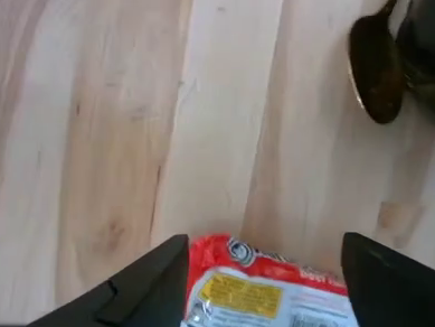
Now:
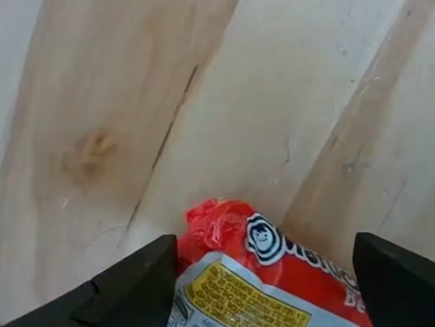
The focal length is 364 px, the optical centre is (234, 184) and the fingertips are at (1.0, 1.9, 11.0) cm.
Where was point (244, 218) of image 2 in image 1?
[225, 243]
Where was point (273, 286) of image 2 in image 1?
[256, 277]
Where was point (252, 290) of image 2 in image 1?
[244, 283]
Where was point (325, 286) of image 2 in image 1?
[286, 269]
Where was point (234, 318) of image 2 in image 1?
[237, 303]
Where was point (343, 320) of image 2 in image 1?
[302, 287]
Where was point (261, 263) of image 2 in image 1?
[244, 266]
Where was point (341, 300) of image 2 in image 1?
[298, 275]
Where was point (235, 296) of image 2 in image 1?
[235, 289]
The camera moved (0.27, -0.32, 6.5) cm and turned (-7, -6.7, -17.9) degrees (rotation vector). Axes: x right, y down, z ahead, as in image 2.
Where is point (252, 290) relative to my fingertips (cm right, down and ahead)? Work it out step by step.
Same point in image 1: (244, 283)
Lens distortion: small
Without the rotation = (244, 283) rotated by (7, 6.7, 17.9) degrees = (262, 242)
Shift in y = 242 - 290 = -48 px
Pixels from centre = 242 - 184 = 58 px
Depth = (focal length × move down - pixels from centre × move ahead) / shift = (364 × (-0.32) - 58 × 6.5) / (-48) = (-116.48 - 377) / (-48) = -493.48 / (-48) = 10.3 cm
Right of the camera = (x - centre x) × depth / focal length = (252 - 234) × 10.3 / 364 = 0.5 cm
Down from the camera = (y - centre y) × depth / focal length = (290 - 184) × 10.3 / 364 = 3.0 cm
From the fingertips = (right, down, depth) - fingertips = (0.5, 3.0, 10.3) - (1.0, 1.9, 11.0) = (-0.5, 1.1, -0.7) cm
Between the fingers? yes
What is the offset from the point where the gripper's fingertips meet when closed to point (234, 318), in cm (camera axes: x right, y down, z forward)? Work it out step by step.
Same point in image 1: (237, 303)
Lens distortion: small
Without the rotation = (237, 303) rotated by (7, 6.7, 17.9) degrees = (249, 258)
Shift in y = 258 - 318 = -60 px
Pixels from centre = 258 - 184 = 74 px
Depth = (focal length × move down - pixels from centre × move ahead) / shift = (364 × (-0.32) - 74 × 6.5) / (-60) = (-116.48 - 481) / (-60) = -597.48 / (-60) = 10.0 cm
Right of the camera = (x - centre x) × depth / focal length = (234 - 234) × 10.0 / 364 = 0.0 cm
Down from the camera = (y - centre y) × depth / focal length = (318 - 184) × 10.0 / 364 = 3.7 cm
From the fingertips = (right, down, depth) - fingertips = (0.0, 3.7, 10.0) - (1.0, 1.9, 11.0) = (-1.0, 1.8, -1.0) cm
Between the fingers? maybe
